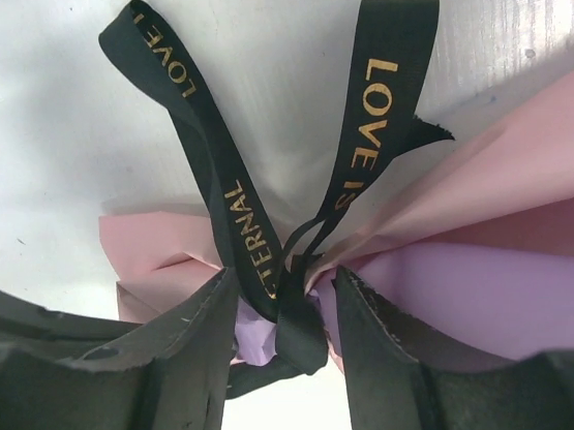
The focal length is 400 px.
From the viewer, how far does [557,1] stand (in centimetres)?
13.2

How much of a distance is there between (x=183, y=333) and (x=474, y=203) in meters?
0.09

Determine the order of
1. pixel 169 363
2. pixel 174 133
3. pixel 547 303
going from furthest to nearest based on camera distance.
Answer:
pixel 174 133, pixel 547 303, pixel 169 363

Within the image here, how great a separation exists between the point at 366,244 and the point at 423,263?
0.02 metres

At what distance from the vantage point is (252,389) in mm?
200

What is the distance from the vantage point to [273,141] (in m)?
0.19

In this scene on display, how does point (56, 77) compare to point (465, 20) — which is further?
point (56, 77)

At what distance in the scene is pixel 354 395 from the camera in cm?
11.0

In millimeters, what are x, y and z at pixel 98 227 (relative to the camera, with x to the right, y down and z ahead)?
(-121, 8, 259)

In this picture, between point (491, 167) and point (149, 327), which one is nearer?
point (149, 327)

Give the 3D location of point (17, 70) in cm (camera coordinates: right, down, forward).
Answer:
(-14.9, -8.0, 22.5)

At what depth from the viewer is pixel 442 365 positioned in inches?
2.44

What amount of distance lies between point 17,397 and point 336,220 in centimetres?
13.3

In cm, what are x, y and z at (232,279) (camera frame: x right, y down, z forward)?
(-1.9, 2.2, 13.7)

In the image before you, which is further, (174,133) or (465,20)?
(174,133)

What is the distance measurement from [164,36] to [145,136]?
5.9 cm

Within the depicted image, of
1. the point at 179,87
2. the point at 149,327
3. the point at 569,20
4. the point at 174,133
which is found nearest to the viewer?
the point at 149,327

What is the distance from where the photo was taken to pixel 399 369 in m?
0.07

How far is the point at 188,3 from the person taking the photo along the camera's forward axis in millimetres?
175

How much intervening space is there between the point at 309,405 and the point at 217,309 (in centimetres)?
19.0

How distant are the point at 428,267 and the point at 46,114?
22.3 cm

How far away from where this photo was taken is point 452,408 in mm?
49

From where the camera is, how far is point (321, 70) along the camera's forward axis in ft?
0.55
